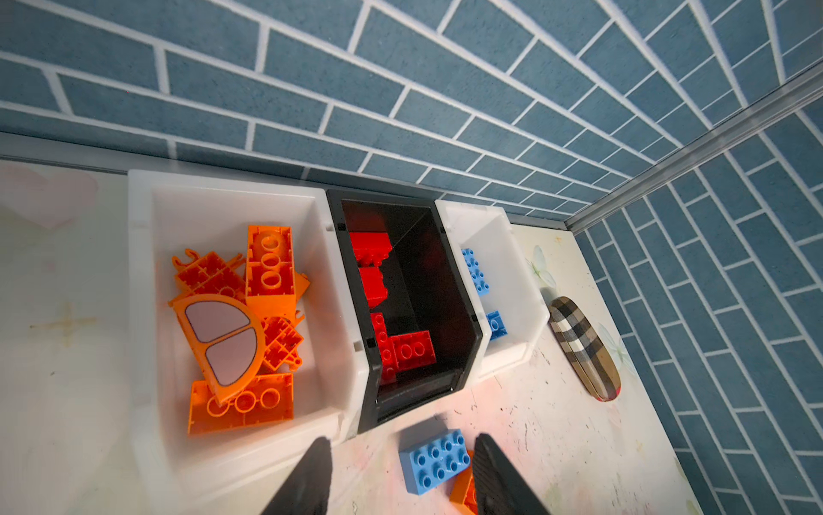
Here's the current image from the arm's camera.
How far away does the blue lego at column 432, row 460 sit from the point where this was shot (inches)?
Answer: approx. 10.2 inches
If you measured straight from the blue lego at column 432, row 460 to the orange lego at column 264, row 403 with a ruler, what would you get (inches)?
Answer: approx. 6.0 inches
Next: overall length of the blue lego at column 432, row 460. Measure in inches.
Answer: approx. 2.6 inches
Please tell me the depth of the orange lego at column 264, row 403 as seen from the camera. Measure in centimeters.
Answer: approx. 20.9 centimeters
